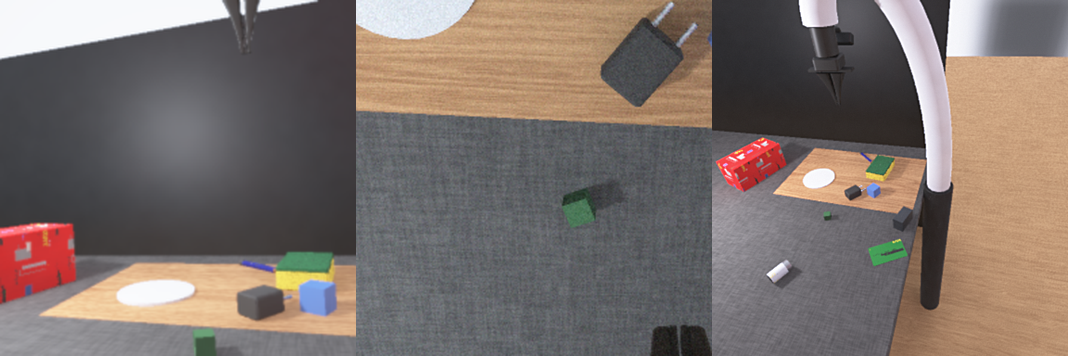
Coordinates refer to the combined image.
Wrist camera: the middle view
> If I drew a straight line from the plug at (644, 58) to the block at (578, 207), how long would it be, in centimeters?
11.3 centimeters
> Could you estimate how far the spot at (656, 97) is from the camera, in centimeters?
41.4 centimeters
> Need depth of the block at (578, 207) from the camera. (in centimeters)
43.4 centimeters
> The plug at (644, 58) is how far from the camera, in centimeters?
37.9 centimeters
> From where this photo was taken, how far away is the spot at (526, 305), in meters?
0.494 meters
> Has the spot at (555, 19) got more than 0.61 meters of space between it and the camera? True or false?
false
